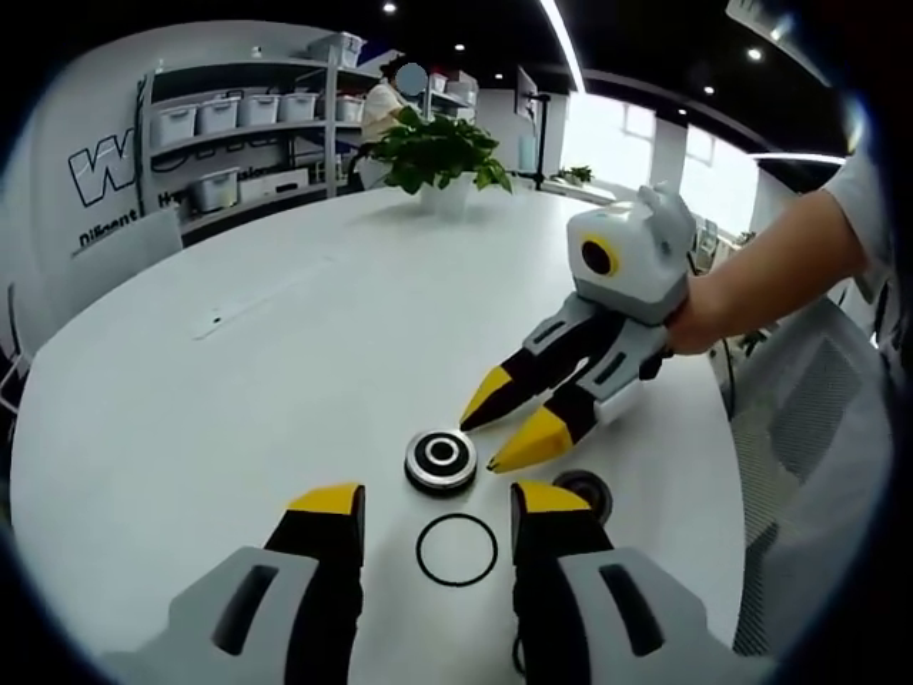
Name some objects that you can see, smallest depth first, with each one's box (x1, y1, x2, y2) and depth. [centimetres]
- black round part: [554, 470, 613, 525]; 14.8 cm
- black round part: [582, 241, 612, 275]; 15.9 cm
- silver metal bearing: [404, 430, 478, 497]; 16.1 cm
- green potted plant: [369, 107, 512, 214]; 64.2 cm
- white storage bin: [335, 96, 364, 123]; 184.6 cm
- green potted plant: [555, 166, 593, 187]; 352.4 cm

